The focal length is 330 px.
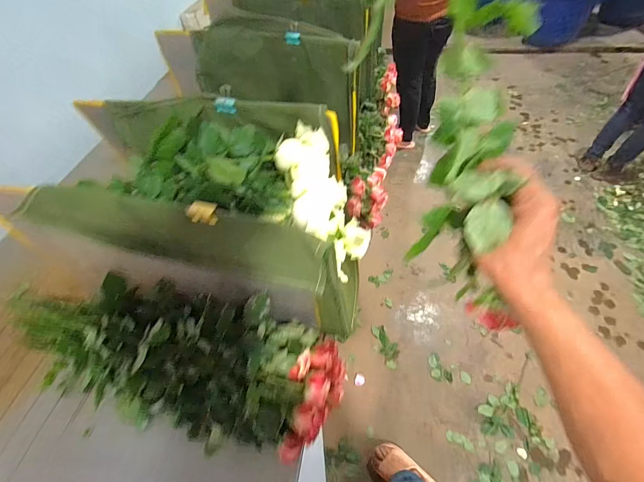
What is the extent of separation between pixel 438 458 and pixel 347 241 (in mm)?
1039

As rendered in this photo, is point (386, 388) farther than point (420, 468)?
Yes

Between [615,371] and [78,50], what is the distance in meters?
1.744

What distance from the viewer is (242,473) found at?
1.839ft

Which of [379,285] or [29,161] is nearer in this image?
[29,161]

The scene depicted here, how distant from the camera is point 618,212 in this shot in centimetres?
170.7

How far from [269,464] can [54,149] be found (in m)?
1.377

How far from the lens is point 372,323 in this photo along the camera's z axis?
1.489 meters

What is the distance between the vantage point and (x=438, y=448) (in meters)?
1.177

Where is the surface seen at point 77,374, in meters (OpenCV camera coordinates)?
(-0.480, 0.263, 0.649)

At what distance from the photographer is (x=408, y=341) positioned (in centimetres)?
142.7

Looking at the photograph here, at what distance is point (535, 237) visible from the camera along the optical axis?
29.2cm

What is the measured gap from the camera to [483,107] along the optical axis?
0.951 ft

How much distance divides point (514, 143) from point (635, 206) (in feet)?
2.465

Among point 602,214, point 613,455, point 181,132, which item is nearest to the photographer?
point 613,455

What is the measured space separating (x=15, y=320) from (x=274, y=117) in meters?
0.756

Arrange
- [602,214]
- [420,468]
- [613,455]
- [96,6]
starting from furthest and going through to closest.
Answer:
[602,214]
[96,6]
[420,468]
[613,455]

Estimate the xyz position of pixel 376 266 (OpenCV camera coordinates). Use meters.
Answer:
(0.267, 0.125, 1.637)

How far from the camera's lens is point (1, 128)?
1.012 meters

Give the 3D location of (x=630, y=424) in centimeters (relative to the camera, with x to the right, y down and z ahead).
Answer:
(25.0, 14.9, 27.2)

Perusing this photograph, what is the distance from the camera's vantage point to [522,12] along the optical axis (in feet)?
0.989

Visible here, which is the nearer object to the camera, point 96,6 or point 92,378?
point 92,378

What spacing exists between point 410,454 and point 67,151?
69.06 inches
